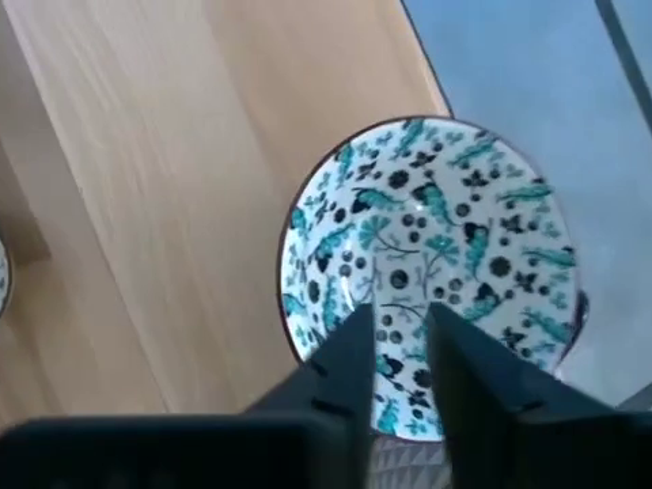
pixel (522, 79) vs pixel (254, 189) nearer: pixel (254, 189)
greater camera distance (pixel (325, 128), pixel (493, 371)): pixel (325, 128)
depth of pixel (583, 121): 46.7 in
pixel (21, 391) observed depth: 13.3 in
